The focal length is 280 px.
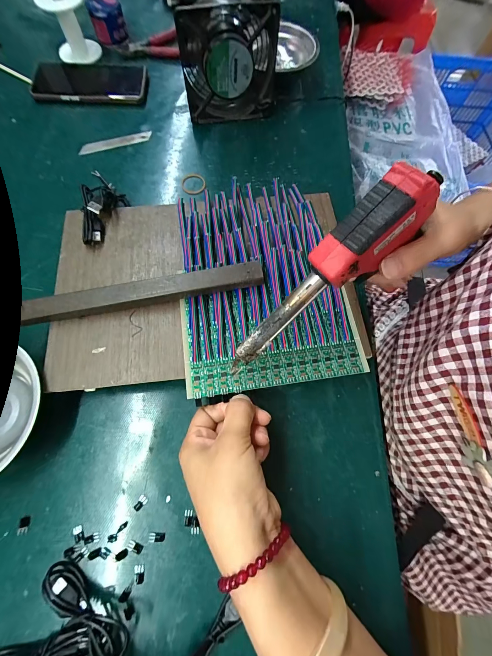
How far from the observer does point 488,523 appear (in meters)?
0.206

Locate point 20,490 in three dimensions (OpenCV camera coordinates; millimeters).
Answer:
(-197, 142, 241)

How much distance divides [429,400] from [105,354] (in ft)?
0.909

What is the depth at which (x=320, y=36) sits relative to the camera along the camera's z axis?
0.523 m

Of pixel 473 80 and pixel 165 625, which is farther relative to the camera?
pixel 473 80

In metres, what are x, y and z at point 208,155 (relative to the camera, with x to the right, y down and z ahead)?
(-0.052, -0.240, 0.384)

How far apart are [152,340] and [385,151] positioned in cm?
90.8

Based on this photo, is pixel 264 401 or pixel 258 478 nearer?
pixel 258 478

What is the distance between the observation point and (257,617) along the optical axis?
5.82 inches

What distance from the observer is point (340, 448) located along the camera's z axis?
25.7 centimetres

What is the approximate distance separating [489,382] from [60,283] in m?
0.359

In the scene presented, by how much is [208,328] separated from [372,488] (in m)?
0.206

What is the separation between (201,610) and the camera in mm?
217

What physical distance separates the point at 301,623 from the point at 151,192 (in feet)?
1.395

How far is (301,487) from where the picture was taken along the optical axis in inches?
9.59

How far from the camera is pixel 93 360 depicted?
0.251 meters

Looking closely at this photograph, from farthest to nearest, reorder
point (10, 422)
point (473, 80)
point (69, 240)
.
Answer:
point (473, 80)
point (69, 240)
point (10, 422)

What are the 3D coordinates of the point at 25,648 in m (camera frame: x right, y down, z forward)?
(-0.165, 0.241, 0.206)

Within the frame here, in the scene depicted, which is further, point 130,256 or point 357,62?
point 357,62

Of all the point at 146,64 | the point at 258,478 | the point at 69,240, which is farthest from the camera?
the point at 146,64

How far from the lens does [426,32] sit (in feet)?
4.008

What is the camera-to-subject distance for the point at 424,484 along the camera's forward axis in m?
0.249

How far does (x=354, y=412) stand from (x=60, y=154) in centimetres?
48.3
